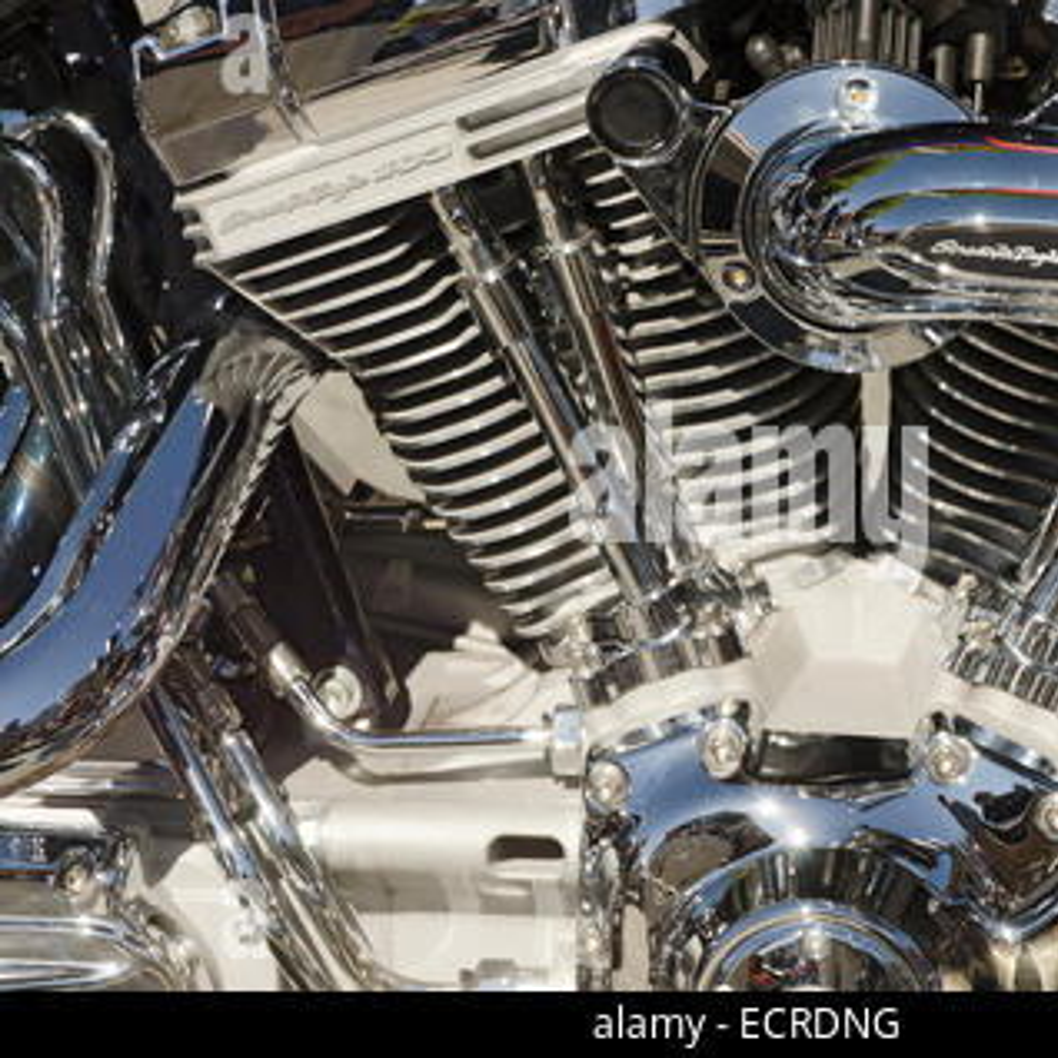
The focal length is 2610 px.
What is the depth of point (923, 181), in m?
0.949
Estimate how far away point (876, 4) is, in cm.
101.7
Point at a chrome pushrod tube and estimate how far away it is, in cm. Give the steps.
Position in the image: (550, 400)
Edge pixels: (440, 191), (653, 597)
Apparent size = √((653 - 440)² + (597 - 191)²) = 458 px
True size ≈ 19.0 cm
Distance from the camera = focal length × true size / apparent size = 2610 × 19.0 / 458 = 108.3 cm
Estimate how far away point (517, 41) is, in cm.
101.6
